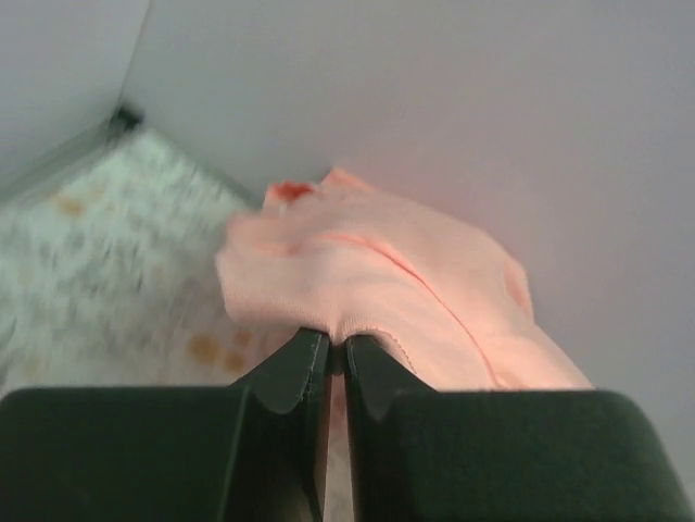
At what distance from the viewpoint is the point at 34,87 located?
429mm

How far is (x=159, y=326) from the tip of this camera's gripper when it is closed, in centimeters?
37.2

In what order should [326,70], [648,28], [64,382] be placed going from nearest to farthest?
[64,382] → [648,28] → [326,70]

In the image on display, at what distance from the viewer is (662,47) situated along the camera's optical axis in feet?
1.400

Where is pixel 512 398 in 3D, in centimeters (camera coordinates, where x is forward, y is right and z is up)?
(3.4, 1.4, -1.1)

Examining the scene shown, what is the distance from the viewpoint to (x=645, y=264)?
1.876 feet

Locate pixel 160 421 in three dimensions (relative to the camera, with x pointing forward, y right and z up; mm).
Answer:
(32, -14, -12)

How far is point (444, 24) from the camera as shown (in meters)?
0.466

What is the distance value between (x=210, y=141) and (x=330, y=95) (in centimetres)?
20.9

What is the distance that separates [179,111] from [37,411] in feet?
2.202

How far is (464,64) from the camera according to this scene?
19.12 inches

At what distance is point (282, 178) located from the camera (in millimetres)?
649

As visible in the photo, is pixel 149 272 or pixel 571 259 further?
pixel 571 259

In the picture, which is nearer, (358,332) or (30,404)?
(30,404)

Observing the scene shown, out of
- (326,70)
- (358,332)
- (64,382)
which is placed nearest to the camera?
(358,332)

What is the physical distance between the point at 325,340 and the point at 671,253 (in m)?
0.623

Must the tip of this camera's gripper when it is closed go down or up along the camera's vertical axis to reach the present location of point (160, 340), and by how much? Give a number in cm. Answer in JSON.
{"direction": "down", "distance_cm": 6.3}

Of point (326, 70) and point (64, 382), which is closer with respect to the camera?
point (64, 382)

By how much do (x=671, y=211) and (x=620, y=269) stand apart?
100 mm

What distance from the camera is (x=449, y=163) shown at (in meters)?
0.564

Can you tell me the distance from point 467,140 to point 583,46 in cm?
15.3

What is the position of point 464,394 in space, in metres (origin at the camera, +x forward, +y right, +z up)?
(0.033, 0.010, -0.010)

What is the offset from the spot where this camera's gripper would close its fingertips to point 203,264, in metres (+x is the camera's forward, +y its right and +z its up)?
(0.391, -0.170, 0.018)

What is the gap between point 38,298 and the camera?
405mm

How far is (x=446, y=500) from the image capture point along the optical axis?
3.2 cm

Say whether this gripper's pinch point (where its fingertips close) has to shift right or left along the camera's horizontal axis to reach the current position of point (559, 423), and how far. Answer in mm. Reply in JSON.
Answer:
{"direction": "right", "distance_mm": 18}

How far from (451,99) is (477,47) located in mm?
63
